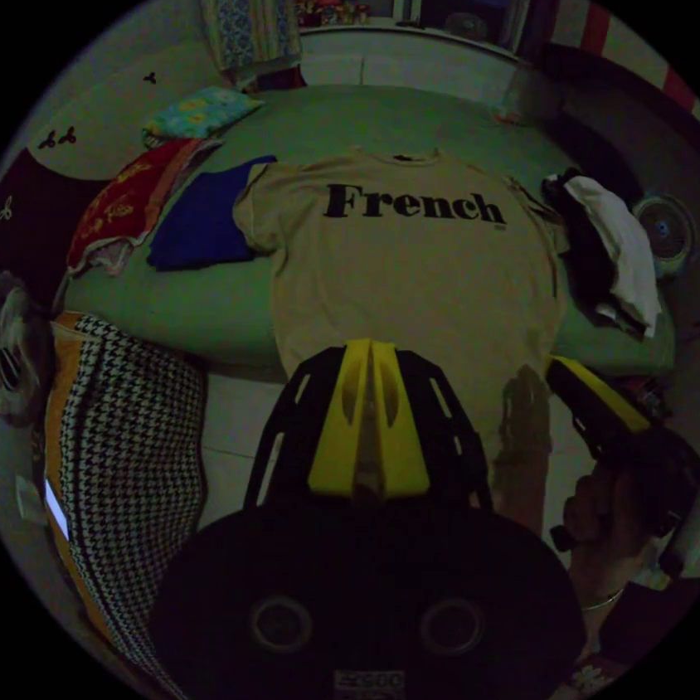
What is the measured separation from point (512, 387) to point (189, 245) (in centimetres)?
74.1

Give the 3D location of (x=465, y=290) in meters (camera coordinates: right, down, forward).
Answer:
(0.218, -0.115, 0.403)

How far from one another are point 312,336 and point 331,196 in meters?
0.347

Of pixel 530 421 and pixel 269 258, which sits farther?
pixel 269 258

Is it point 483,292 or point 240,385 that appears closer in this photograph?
point 483,292

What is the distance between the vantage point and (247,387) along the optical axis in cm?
92.8

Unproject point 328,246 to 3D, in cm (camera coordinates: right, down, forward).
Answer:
(-4.7, -21.1, 45.4)

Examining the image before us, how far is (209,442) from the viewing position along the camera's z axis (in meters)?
0.873

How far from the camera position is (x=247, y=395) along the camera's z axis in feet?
3.015

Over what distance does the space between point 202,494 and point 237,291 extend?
0.936 meters

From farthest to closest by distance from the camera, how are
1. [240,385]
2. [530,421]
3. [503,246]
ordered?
[240,385] > [503,246] > [530,421]

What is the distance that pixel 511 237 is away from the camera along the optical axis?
427 mm

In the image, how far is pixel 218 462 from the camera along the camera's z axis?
0.847 meters

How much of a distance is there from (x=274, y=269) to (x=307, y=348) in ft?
0.582

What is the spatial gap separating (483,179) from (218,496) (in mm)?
1500

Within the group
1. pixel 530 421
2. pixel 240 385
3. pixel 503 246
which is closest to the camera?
pixel 530 421

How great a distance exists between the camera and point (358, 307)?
0.414 meters

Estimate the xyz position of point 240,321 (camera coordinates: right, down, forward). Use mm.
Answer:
(-222, -58, 444)

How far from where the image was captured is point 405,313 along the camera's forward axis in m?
0.404

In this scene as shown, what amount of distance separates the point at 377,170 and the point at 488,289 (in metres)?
0.426

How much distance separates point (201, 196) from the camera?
49.5 cm

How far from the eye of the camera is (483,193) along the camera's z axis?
481 millimetres
